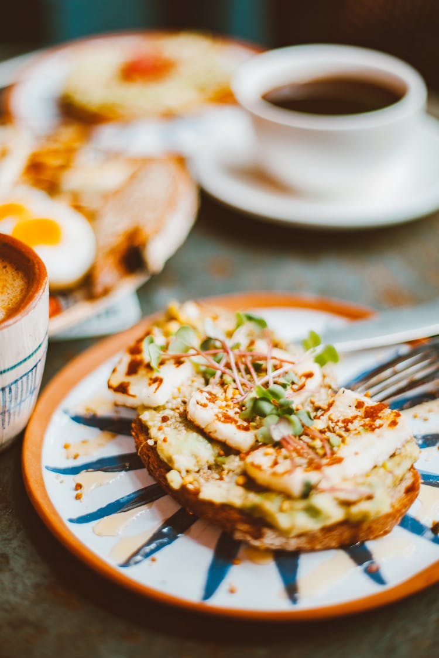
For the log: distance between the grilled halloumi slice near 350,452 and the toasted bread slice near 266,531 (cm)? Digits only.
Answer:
5.1
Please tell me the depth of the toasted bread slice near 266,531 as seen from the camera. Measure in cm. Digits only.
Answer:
41.3
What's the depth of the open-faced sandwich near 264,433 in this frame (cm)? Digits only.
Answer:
43.7
